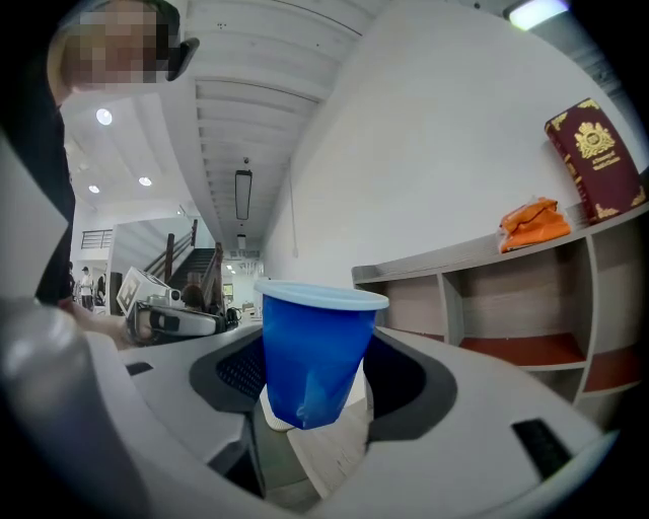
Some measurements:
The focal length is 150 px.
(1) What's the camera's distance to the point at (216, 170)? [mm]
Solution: 1690 mm
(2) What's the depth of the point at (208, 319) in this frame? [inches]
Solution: 7 in
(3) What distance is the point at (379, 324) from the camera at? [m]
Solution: 0.56 m
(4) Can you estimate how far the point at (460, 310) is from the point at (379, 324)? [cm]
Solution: 31 cm
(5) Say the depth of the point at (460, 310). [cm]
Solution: 31 cm
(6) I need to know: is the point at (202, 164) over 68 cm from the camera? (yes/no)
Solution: yes
